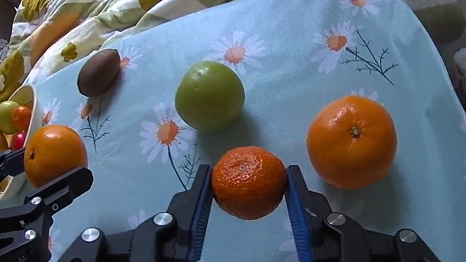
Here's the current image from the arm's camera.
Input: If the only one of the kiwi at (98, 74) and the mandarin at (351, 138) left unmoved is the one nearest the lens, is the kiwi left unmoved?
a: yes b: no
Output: b
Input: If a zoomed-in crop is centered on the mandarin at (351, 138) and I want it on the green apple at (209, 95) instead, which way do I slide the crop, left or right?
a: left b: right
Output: a
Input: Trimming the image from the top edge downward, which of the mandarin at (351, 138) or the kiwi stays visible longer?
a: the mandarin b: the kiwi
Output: a
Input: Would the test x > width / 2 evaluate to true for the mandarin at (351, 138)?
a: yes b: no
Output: a
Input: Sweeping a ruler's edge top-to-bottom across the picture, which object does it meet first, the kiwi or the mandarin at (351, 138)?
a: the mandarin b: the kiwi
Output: b
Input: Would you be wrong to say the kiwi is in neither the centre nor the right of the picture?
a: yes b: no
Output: b
